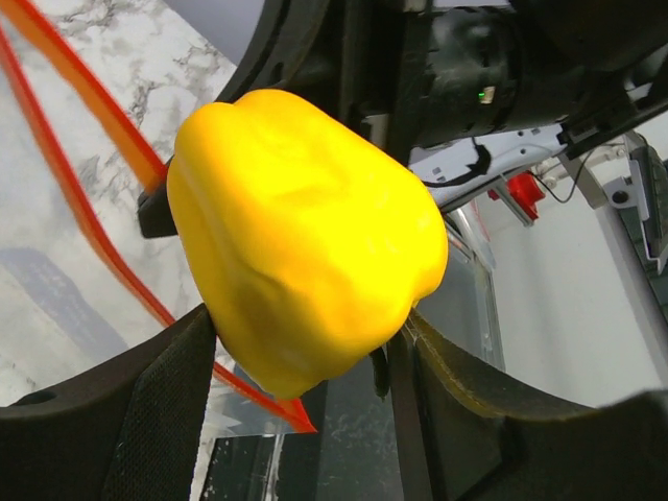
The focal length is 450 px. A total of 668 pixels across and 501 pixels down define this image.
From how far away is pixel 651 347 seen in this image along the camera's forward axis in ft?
6.70

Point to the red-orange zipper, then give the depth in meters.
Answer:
[87, 210], 0.400 meters

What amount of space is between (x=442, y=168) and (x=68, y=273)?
0.37 metres

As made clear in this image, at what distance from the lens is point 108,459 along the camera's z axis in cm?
6.9

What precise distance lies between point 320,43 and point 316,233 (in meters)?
0.08

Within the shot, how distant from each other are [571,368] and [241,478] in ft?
7.26

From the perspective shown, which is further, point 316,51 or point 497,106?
point 497,106

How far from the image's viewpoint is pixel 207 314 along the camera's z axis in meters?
0.13

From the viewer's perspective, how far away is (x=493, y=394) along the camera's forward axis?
0.07 metres

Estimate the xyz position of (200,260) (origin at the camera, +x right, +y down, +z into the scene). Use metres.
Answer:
(-0.038, 0.003, 0.127)

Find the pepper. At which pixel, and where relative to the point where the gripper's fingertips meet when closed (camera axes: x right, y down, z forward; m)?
(304, 234), offset (0.004, -0.024, -0.042)

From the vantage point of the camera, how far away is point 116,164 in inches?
17.46

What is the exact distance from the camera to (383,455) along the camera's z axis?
1.802 feet

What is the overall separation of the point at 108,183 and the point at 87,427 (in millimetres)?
418

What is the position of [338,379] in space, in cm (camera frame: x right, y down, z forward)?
(0.5, 15.6, 54.7)

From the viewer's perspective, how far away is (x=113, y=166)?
17.29 inches

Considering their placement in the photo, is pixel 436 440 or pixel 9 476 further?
pixel 436 440

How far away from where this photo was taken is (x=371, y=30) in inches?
5.93

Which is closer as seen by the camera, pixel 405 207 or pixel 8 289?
pixel 405 207
